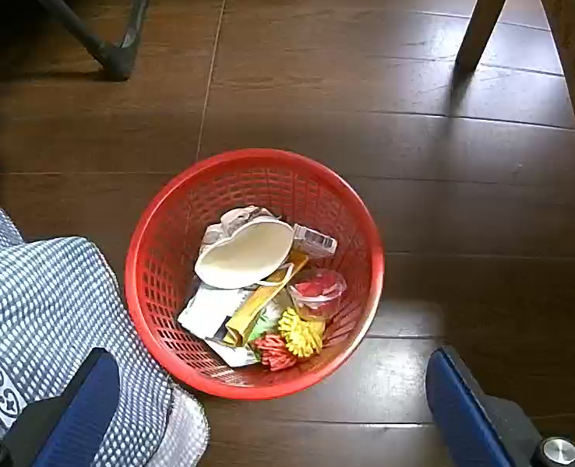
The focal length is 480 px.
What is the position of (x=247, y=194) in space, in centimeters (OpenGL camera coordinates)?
(-3.8, 3.7, -45.2)

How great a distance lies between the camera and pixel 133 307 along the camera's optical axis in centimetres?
36.8

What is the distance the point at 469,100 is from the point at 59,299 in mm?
579

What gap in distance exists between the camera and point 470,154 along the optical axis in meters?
0.603

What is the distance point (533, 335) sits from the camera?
52.4 cm

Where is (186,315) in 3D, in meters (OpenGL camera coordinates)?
(-0.091, -0.075, -0.426)

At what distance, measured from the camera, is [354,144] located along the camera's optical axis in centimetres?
61.5

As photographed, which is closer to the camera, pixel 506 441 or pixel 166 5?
pixel 506 441

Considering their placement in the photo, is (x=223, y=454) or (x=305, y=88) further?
(x=305, y=88)

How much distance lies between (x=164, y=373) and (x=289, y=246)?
159mm

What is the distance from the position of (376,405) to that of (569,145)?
1.484 feet

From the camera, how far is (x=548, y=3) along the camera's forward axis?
0.350 metres

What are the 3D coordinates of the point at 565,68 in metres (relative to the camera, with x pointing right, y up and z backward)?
(0.229, 0.134, -0.331)

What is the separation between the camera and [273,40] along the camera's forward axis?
2.220 feet

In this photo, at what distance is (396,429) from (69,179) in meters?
0.533

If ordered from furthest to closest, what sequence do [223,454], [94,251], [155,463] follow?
[223,454] → [94,251] → [155,463]

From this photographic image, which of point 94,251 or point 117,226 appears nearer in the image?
point 94,251

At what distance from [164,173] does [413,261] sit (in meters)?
0.335

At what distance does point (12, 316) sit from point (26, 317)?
0.014 m

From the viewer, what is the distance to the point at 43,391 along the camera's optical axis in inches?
8.97

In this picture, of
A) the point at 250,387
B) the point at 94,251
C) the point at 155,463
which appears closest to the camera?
the point at 155,463

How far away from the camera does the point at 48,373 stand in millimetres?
244

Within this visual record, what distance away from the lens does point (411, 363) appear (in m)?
0.524
